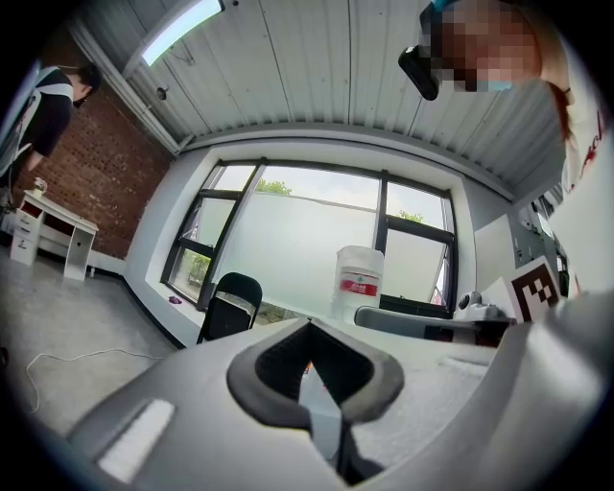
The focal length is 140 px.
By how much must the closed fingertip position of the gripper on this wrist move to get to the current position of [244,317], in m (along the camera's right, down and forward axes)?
(-0.482, 0.472, 0.846)

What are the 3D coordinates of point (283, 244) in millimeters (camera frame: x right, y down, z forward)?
(-257, -31, 1481)

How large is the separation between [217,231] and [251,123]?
5.104ft

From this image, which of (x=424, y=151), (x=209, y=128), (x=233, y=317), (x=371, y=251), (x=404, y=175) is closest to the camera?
(x=371, y=251)

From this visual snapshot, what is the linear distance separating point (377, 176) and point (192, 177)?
2502 mm

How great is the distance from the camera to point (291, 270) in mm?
1392

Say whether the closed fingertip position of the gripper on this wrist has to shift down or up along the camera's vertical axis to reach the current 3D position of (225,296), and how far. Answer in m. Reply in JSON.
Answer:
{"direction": "down", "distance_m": 0.351}

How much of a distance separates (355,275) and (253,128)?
2.125m

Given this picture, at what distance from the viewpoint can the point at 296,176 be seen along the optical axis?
67.78 inches

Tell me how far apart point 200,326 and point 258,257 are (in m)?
0.867

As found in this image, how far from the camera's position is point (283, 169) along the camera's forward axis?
1.797 metres

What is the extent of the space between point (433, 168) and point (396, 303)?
1495mm

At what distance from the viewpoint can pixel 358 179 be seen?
1.592m

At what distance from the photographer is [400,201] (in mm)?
1448

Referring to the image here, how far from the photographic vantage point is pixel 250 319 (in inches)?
37.59

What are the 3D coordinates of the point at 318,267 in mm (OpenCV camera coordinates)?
(102, 192, 1364)

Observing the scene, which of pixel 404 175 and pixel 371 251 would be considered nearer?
pixel 371 251

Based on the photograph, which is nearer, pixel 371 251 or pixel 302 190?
pixel 371 251

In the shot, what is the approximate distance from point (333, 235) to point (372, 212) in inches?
19.86

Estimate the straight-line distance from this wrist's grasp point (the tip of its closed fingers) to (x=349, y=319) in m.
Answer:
0.593

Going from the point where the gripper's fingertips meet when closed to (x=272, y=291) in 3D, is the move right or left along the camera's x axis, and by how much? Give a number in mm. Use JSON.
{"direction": "left", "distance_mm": 354}

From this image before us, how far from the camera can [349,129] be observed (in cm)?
128.4

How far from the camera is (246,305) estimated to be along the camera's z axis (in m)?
1.011

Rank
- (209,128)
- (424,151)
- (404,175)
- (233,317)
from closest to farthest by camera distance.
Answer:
(233,317) → (424,151) → (404,175) → (209,128)

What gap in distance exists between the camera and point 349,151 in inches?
54.82

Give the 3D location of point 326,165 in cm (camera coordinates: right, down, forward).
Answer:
(23.0, -102.9, 166.8)

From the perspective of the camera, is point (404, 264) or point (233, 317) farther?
point (404, 264)
